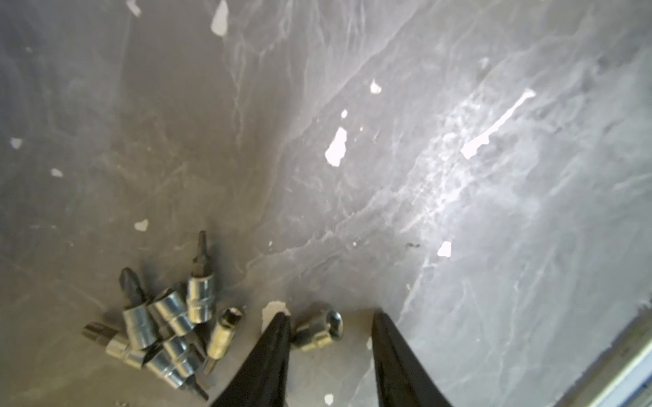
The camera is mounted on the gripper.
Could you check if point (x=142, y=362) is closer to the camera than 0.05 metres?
Nope
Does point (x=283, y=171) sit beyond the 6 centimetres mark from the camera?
Yep
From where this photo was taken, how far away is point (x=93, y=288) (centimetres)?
10.7 centimetres
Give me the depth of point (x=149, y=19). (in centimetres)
7.7 centimetres
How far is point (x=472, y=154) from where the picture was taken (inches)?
3.1 inches
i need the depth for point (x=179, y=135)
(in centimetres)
8.6 centimetres
